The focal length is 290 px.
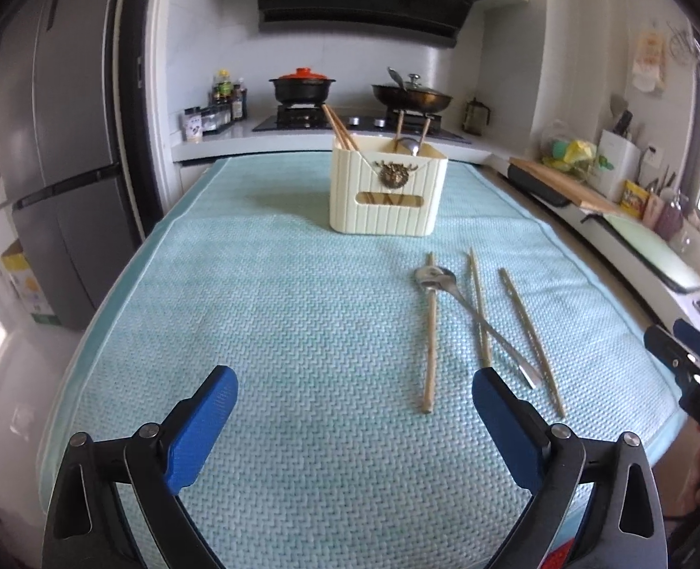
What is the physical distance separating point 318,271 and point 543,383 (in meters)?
0.281

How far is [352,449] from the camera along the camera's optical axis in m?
0.184

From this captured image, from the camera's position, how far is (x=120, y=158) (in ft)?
1.980

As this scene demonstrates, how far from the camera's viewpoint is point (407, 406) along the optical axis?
215mm

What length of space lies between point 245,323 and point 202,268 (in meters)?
0.120

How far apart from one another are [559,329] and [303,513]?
338 millimetres

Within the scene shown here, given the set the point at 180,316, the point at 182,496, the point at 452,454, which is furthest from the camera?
the point at 180,316

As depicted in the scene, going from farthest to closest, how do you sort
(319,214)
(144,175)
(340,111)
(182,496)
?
(340,111)
(144,175)
(319,214)
(182,496)

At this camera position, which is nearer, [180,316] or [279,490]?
[279,490]

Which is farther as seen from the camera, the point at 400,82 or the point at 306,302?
the point at 400,82

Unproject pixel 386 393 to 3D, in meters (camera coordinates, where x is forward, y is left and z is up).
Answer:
(0.224, -0.029, -0.089)

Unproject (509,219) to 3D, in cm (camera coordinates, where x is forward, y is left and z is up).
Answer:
(49.9, -31.1, 12.9)

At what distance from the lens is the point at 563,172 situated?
2.545 ft

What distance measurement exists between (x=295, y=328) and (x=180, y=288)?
0.156m

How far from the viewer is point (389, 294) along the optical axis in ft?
1.048

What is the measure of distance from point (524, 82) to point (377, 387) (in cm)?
123.0

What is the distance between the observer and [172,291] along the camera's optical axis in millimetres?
298

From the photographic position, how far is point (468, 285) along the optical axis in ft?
1.120

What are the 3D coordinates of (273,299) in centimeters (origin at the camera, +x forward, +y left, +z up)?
(30.2, 8.1, -1.5)

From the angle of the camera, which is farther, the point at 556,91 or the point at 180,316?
the point at 556,91

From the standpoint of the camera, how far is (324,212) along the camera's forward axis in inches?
18.37

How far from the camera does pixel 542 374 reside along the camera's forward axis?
23.9 centimetres

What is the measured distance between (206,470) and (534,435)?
202 millimetres
